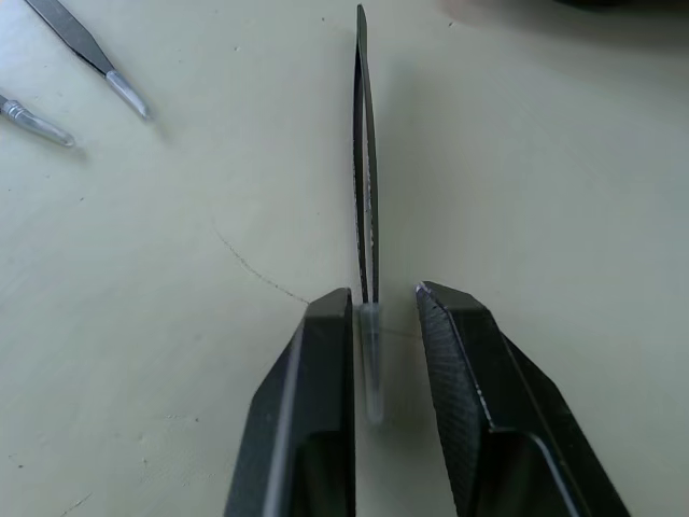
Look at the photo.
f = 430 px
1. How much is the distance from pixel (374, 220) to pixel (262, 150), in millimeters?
39 millimeters
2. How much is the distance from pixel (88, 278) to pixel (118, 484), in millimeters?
49 millimeters
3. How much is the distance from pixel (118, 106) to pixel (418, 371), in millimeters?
116 millimeters
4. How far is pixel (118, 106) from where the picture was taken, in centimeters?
12.8 centimeters
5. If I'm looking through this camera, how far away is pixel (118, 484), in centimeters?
8.8 centimeters
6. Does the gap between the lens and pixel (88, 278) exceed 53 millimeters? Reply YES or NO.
YES
